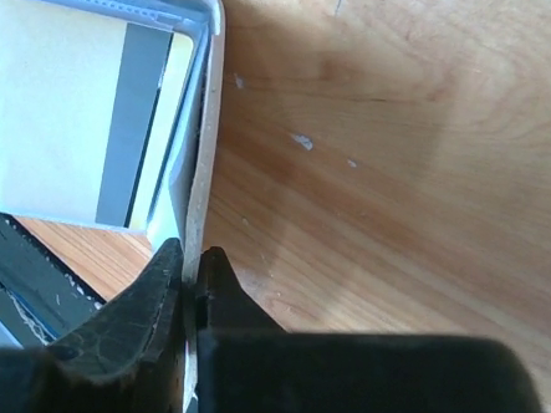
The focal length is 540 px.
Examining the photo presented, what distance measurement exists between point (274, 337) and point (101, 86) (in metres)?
0.129

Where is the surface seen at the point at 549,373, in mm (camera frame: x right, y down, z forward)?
(62, 38, 131)

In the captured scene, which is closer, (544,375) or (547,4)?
(547,4)

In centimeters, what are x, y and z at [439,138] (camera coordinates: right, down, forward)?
(3.6, -1.5, 12.4)

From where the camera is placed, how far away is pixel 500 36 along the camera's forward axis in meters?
0.108

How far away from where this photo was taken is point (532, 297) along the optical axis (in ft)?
0.413

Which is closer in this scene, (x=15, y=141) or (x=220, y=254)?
(x=220, y=254)

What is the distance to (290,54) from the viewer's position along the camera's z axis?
139 millimetres

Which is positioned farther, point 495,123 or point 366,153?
point 366,153

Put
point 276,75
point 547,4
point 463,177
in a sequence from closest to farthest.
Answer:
point 547,4 < point 463,177 < point 276,75

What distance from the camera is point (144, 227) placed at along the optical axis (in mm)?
180

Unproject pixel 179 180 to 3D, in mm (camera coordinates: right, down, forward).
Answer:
(-30, -8, 162)

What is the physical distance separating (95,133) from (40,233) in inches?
6.40

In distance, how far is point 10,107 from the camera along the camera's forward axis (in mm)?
147

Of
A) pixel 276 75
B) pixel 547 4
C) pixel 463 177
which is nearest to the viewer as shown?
pixel 547 4

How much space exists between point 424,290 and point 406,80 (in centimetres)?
5.5

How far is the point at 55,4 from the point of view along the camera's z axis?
13.2cm

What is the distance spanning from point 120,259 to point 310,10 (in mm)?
156

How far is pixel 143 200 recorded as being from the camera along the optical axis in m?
0.173

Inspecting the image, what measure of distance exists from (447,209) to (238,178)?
0.219 ft

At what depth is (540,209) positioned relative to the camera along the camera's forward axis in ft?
0.384

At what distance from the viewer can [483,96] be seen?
0.114 metres

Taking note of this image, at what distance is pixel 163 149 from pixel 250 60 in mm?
39
